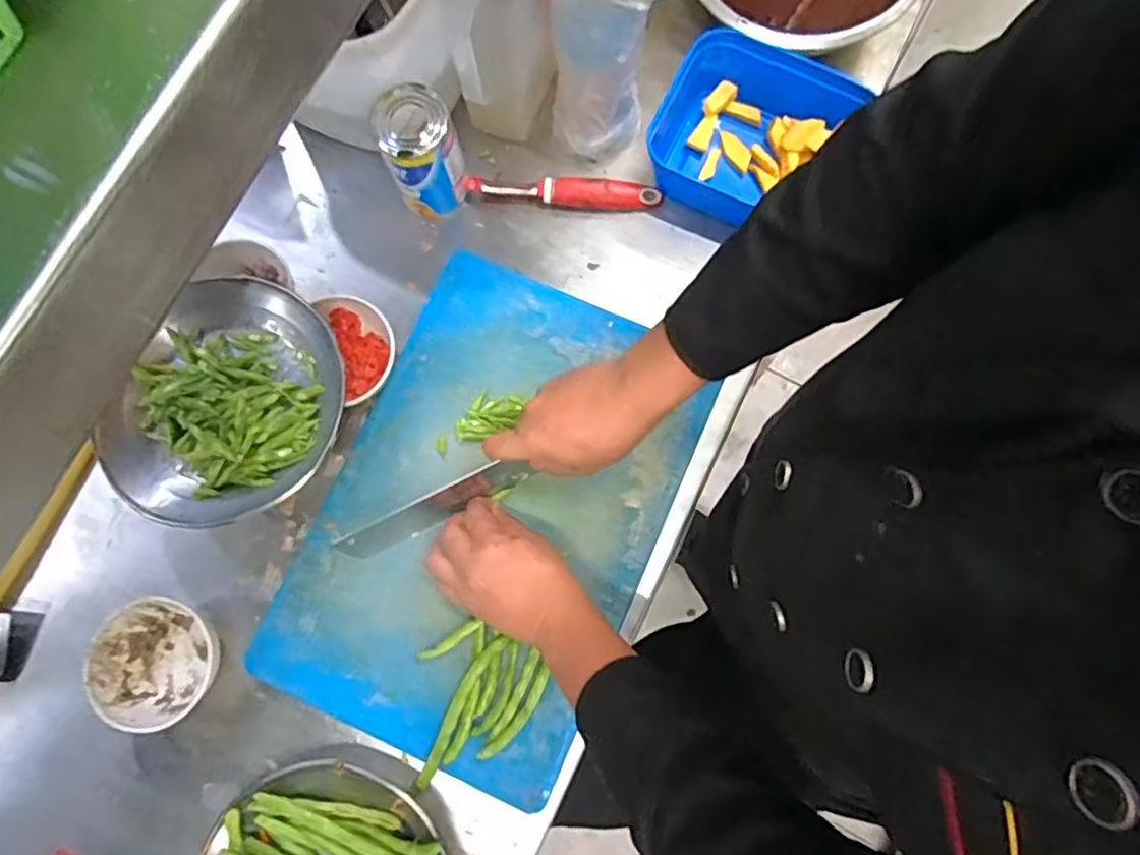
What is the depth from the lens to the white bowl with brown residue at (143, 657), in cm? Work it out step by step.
Edges: (83, 663), (219, 663)
Actual size parallel to the image plane ≈ 12.2 cm
Apparent size = 219 - 83 = 136 px
Focal length ≈ 660 px
Depth = focal length × actual size / apparent size = 660 × 12.2 / 136 = 59.2 cm
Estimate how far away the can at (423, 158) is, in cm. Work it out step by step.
Edges: (400, 84), (441, 215)
Actual size parallel to the image plane ≈ 13.3 cm
Apparent size = √((441 - 400)² + (215 - 84)²) = 137 px
Depth = focal length × actual size / apparent size = 660 × 13.3 / 137 = 64.1 cm
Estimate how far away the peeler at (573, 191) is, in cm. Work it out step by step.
Edges: (460, 187), (663, 197)
Actual size parallel to the image plane ≈ 20.9 cm
Apparent size = √((663 - 460)² + (197 - 187)²) = 203 px
Depth = focal length × actual size / apparent size = 660 × 20.9 / 203 = 68.0 cm
